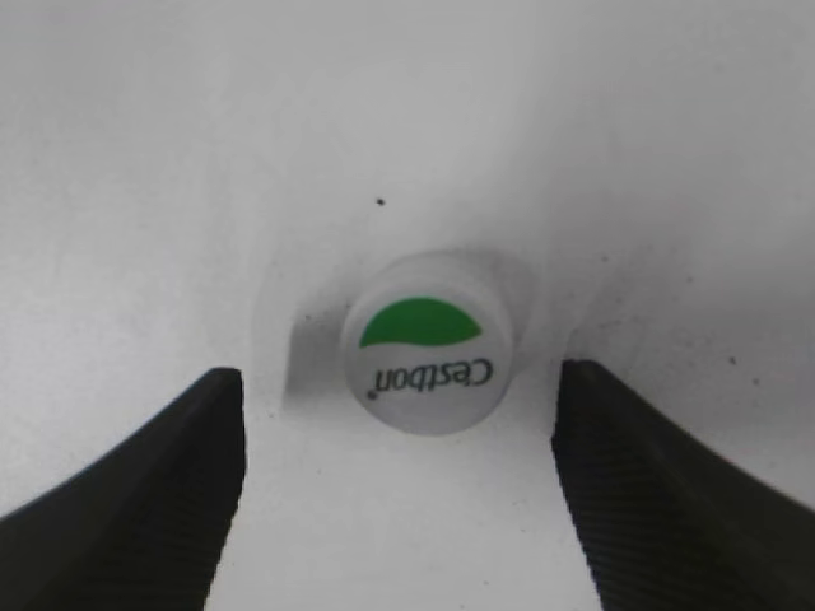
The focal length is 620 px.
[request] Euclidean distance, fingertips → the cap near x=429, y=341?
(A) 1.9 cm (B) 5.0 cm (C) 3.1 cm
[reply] A
